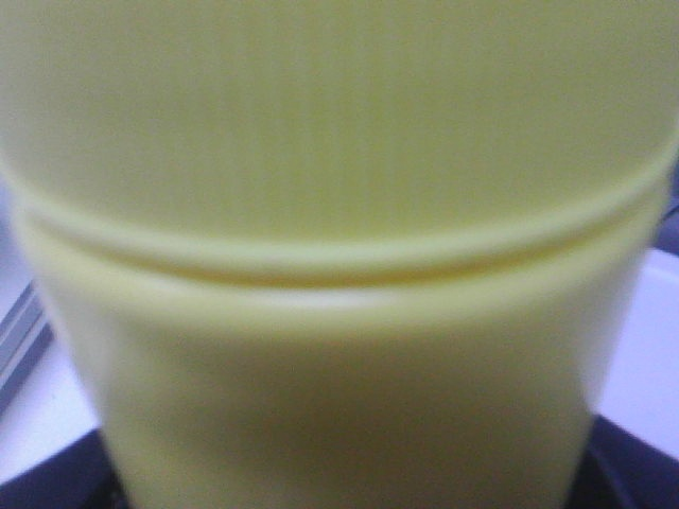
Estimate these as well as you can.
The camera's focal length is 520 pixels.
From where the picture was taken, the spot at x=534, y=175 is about 7.1 centimetres away.
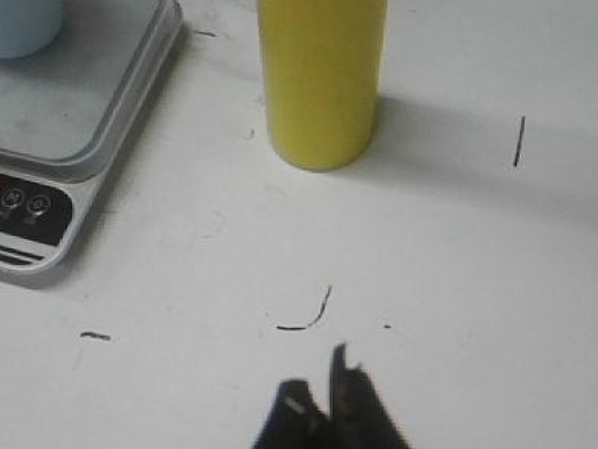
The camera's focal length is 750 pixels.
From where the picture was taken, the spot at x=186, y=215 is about 42.1 centimetres away.
